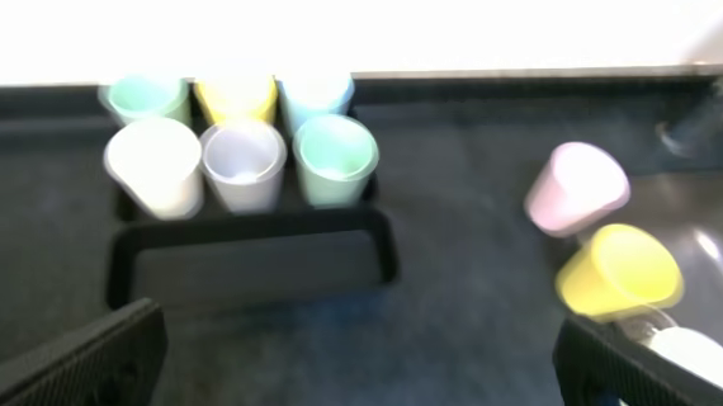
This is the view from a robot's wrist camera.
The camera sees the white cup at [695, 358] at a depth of 34.4cm.
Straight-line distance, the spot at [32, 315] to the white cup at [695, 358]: 56.5cm.
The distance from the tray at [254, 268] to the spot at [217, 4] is 26.2cm.
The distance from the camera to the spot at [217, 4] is 39.4cm.
